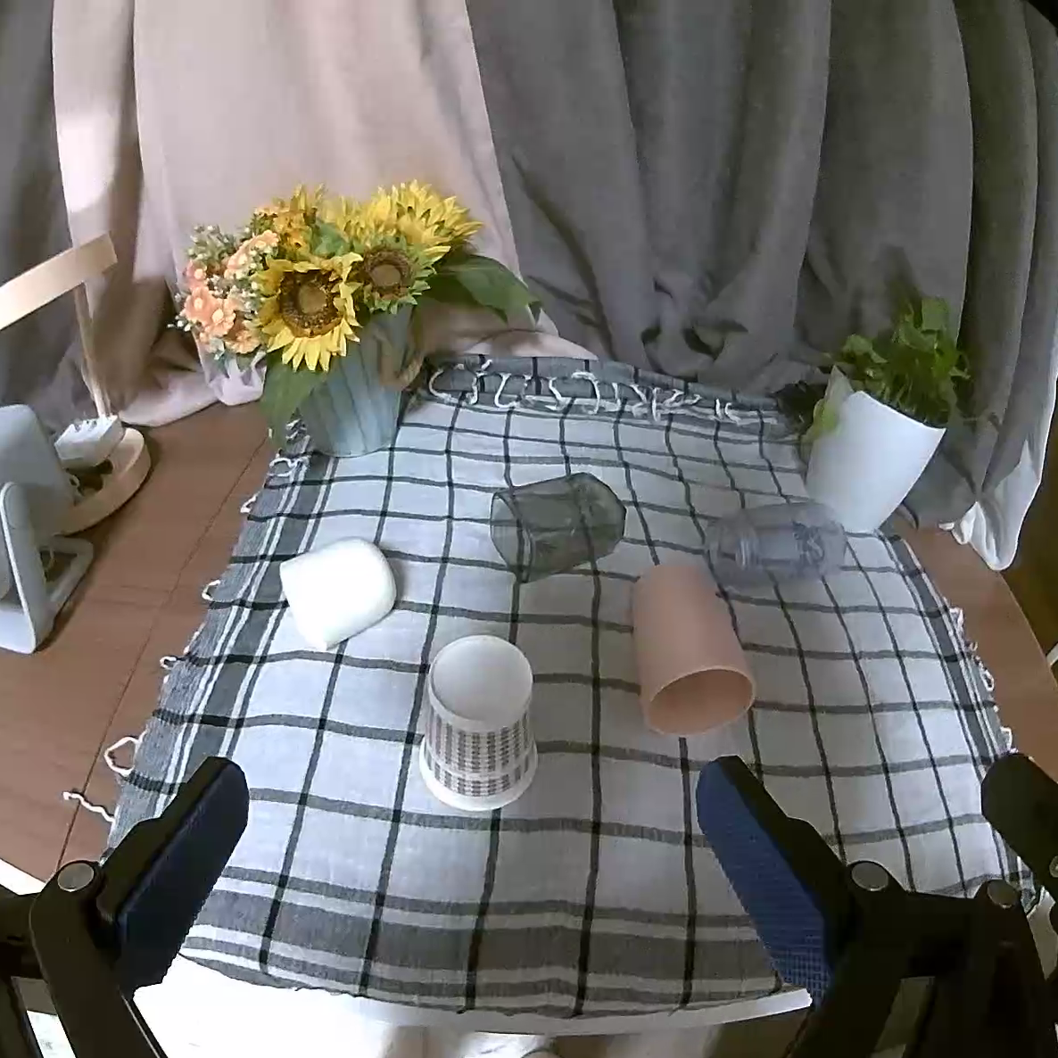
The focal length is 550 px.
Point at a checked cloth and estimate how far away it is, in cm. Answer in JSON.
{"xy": [590, 896], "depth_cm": 28.1}
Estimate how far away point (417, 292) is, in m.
0.375
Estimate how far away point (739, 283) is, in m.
0.462
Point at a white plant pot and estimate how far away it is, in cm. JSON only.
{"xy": [867, 465], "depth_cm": 44.0}
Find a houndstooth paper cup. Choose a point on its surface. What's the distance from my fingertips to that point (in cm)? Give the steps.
Where the fingertips would meet: pixel (471, 748), depth ≈ 13.1 cm
Houndstooth paper cup: pixel (475, 750), depth ≈ 27.3 cm
Ahead = object depth - fingertip depth = 27.3 - 13.1 = 14.2 cm
Right of the fingertips ≈ 0.2 cm
Down from the fingertips ≈ 3.9 cm
Total distance = √(ahead² + right² + down²) = √(14.2² + 0.2² + 3.9²) = 14.7 cm
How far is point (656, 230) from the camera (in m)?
0.459
